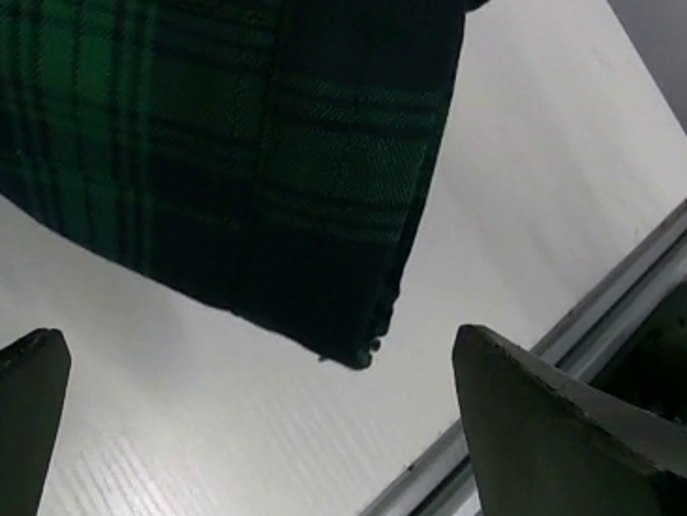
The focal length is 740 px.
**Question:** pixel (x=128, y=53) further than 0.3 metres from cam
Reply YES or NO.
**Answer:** NO

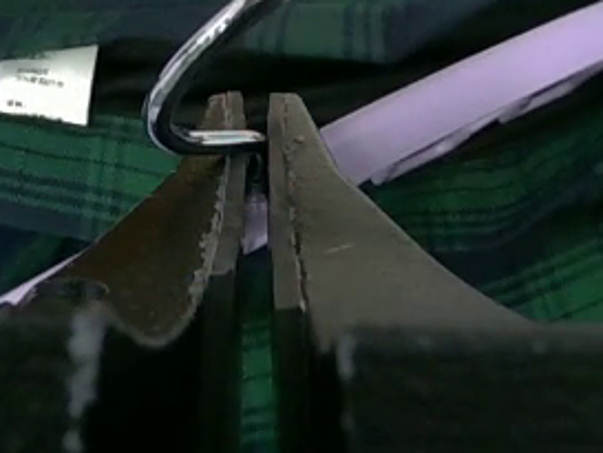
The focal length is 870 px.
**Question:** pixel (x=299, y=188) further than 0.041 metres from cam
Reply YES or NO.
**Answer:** YES

